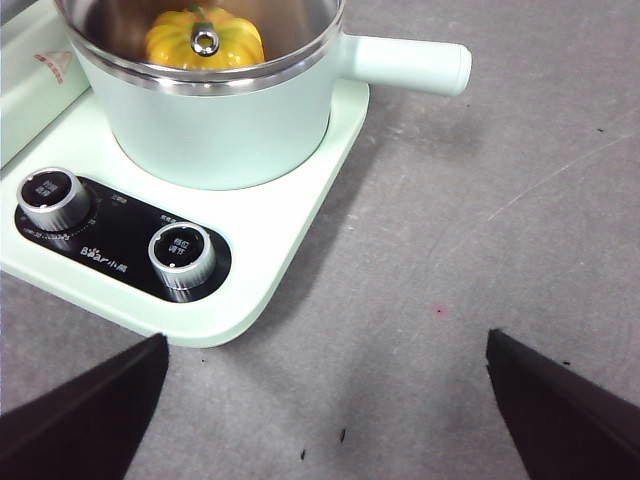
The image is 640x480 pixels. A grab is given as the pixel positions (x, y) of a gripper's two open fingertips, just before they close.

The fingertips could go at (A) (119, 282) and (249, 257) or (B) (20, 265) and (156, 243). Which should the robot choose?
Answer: A

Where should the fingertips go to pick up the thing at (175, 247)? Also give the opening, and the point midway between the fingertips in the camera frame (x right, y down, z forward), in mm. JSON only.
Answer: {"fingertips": [[147, 281], [220, 243]], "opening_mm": 45, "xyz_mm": [-82, 13, 259]}

